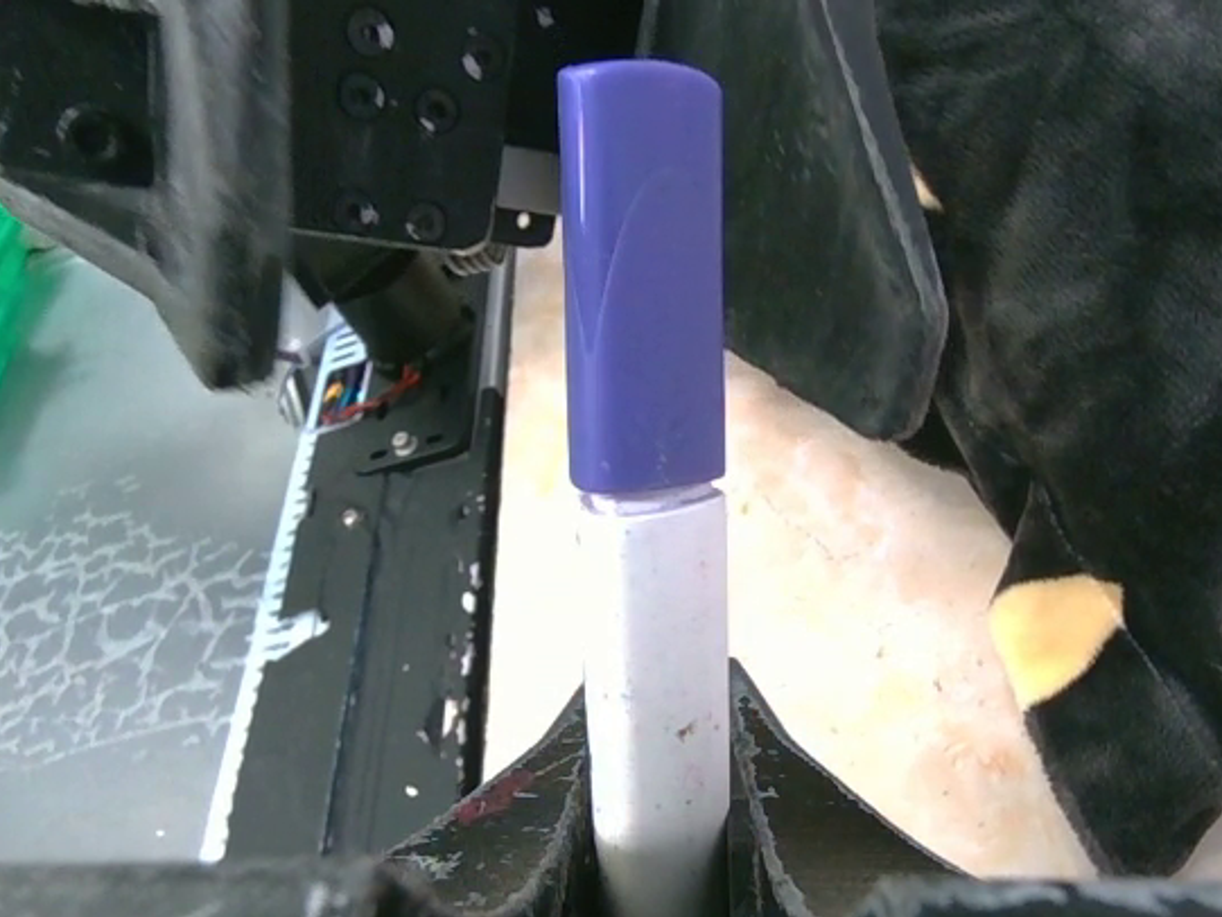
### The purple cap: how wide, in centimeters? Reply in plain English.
My estimate is 1.2 cm.

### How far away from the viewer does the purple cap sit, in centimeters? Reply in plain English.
Around 6.8 cm.

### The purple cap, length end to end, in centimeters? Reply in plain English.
3.0 cm or so.

